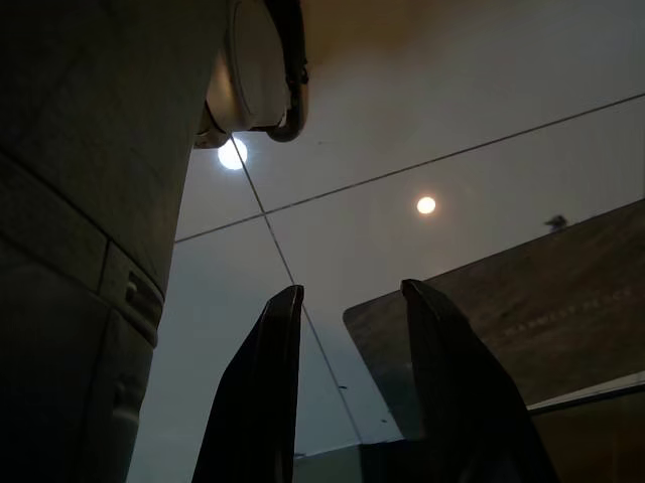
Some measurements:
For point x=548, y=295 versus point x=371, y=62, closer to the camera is point x=371, y=62.
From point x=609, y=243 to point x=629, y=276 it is 8.1 cm.
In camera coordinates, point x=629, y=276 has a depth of 68.1 cm.
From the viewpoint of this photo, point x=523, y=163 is 60.6 cm away.
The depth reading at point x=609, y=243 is 65.5 cm.
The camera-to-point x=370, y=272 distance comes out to 68.3 cm.
